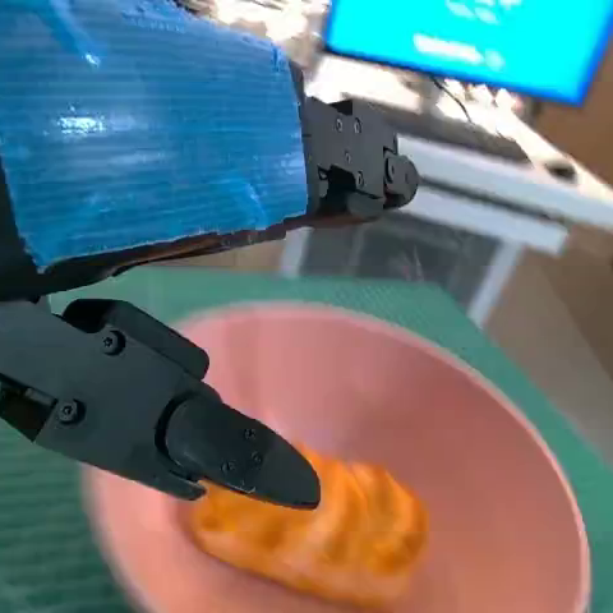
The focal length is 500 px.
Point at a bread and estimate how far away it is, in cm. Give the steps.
Location: (325, 537)
Opposite edges: (211, 486), (422, 557)
Size in the image = √((422 − 211)² + (557 − 486)²) = 223 px
Real size ≈ 9.8 cm
Distance from the camera = focal length × real size / size in the image = 500 × 9.8 / 223 = 22.0 cm
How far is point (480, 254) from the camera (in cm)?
140.7
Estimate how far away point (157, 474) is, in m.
0.09
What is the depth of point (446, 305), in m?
0.54
